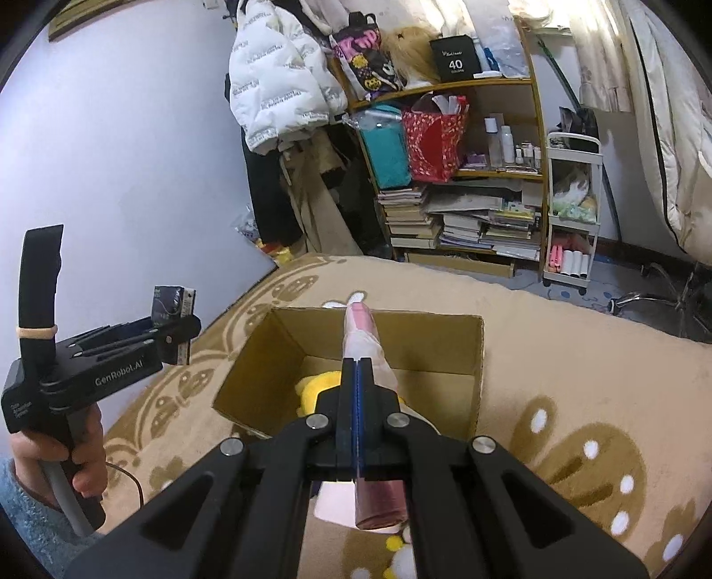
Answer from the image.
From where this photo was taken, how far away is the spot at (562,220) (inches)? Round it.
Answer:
27 in
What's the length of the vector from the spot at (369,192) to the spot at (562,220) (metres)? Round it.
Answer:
0.84 m
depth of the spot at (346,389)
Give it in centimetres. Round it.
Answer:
10 cm
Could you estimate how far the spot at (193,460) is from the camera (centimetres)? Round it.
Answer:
30 cm
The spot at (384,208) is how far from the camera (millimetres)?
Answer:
1110 mm
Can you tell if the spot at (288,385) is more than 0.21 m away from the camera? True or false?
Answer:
true
